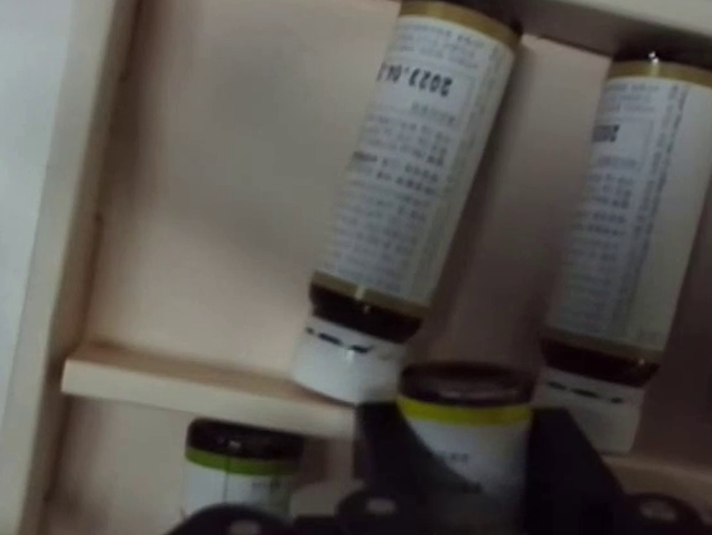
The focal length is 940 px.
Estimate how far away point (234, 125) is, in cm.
18.6
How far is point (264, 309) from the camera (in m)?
0.19
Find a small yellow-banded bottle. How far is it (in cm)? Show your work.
Location: (444, 72)
Endpoints: (346, 174), (460, 213)
Apparent size = sqrt((460 - 346)**2 + (213 - 174)**2) = 120 px
Actual size ~ 2.3 cm
Depth = focal length * actual size / apparent size = 940 * 2.3 / 120 = 18.0 cm
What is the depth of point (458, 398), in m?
0.15
